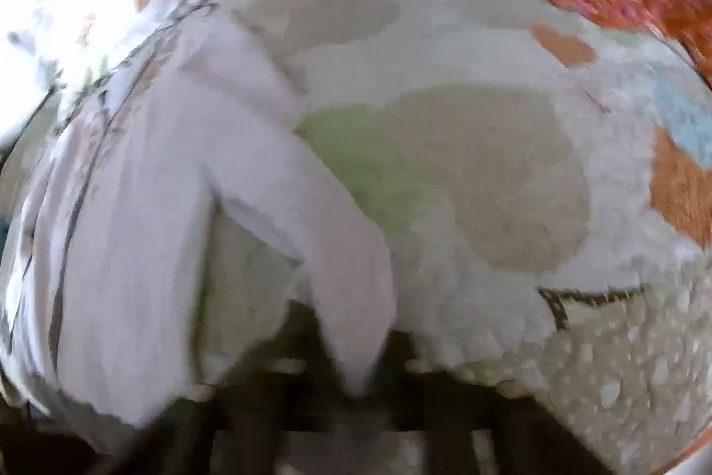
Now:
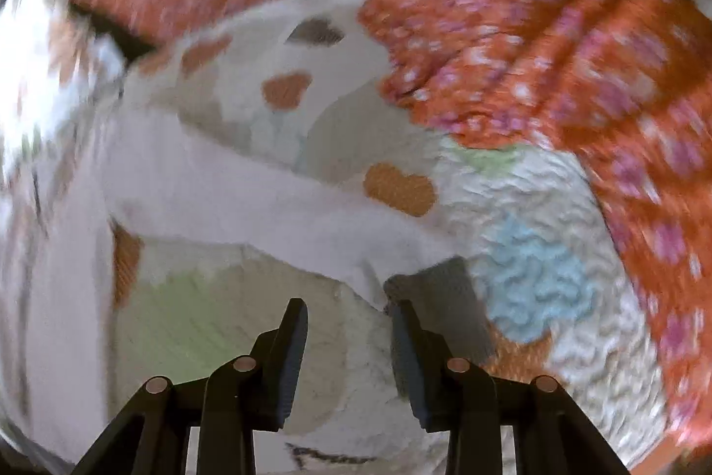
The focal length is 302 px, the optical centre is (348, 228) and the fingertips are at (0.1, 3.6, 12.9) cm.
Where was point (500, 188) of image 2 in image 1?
[639, 57]
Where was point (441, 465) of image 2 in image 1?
[694, 290]
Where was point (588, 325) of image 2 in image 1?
out of view
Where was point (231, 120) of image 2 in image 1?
out of view
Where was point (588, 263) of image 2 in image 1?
out of view
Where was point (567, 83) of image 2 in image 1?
out of view
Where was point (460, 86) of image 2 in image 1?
out of view
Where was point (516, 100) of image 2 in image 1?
out of view
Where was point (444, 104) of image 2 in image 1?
out of view
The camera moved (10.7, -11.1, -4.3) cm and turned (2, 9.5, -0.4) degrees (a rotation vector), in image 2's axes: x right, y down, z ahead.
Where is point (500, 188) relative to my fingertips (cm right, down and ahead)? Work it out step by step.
Match in image 1: (639, 57)
Lens distortion: too large to triangulate
Depth ≈ 22.0 cm
Right of the camera ≈ 12.2 cm
Down from the camera ≈ -3.3 cm
Offset = (right, down, depth) − fingertips = (12.2, -3.3, 22.0) − (0.1, 3.6, 12.9) = (12.1, -6.9, 9.1) cm
Between the fingers? no
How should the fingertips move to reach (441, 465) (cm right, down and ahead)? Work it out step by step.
Match in image 1: (694, 290)
Lens distortion: too large to triangulate
Depth ≈ 14.5 cm
Right of the camera ≈ 6.1 cm
Down from the camera ≈ 15.5 cm
Offset = (right, down, depth) − fingertips = (6.1, 15.5, 14.5) − (0.1, 3.6, 12.9) = (6.0, 11.9, 1.6) cm
Between the fingers? no
